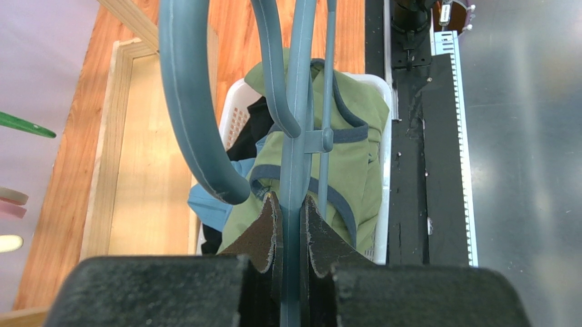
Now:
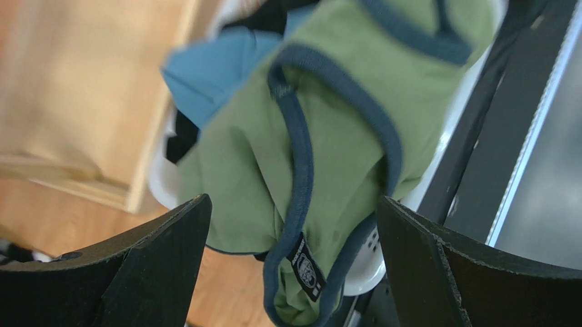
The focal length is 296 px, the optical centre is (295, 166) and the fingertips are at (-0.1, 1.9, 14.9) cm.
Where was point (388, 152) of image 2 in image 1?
[336, 207]
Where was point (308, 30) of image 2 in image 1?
[263, 155]
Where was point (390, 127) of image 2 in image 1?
[332, 191]
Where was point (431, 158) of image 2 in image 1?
[379, 197]
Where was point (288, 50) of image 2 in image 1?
[256, 169]
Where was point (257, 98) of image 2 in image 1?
[247, 201]
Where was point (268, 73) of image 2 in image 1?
[250, 185]
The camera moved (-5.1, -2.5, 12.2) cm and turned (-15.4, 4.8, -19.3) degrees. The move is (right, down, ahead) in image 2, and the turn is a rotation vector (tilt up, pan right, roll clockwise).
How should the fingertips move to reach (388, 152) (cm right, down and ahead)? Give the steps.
In image 1: (336, 207)
Lens distortion: small
With the camera's turn undone = (336, 207) rotated by (15.4, -4.8, 19.3) degrees = (309, 135)
Disparity in x = 309 - 388 = -79 px
Pixels from centre = 309 - 295 = 14 px
Depth = (focal length * move right - pixels from centre * move ahead) / disparity = (296 * (-5.1) - 14 * 12.2) / (-79) = (-1509.6 - 170.8) / (-79) = -1680.4 / (-79) = 21.3 cm
Right of the camera = (x - centre x) * depth / focal length = (388 - 295) * 21.3 / 296 = 6.7 cm
Down from the camera = (y - centre y) * depth / focal length = (152 - 166) * 21.3 / 296 = -1.0 cm
From the fingertips = (right, down, depth) - fingertips = (6.7, -1.0, 21.3) - (-0.1, 1.9, 14.9) = (6.8, -2.9, 6.4) cm
Between the fingers? no
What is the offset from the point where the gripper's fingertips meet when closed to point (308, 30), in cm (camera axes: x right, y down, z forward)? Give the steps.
In image 1: (263, 155)
Lens distortion: small
With the camera's turn undone = (263, 155) rotated by (15.4, -4.8, 19.3) degrees = (255, 58)
Disparity in x = 255 - 308 = -53 px
Pixels from centre = 255 - 295 = -40 px
Depth = (focal length * move right - pixels from centre * move ahead) / disparity = (296 * (-5.1) - (-40) * 12.2) / (-53) = (-1509.6 - (-488)) / (-53) = -1021.6 / (-53) = 19.3 cm
Right of the camera = (x - centre x) * depth / focal length = (308 - 295) * 19.3 / 296 = 0.8 cm
Down from the camera = (y - centre y) * depth / focal length = (30 - 166) * 19.3 / 296 = -8.9 cm
From the fingertips = (right, down, depth) - fingertips = (0.8, -8.9, 19.3) - (-0.1, 1.9, 14.9) = (0.9, -10.8, 4.4) cm
Between the fingers? no
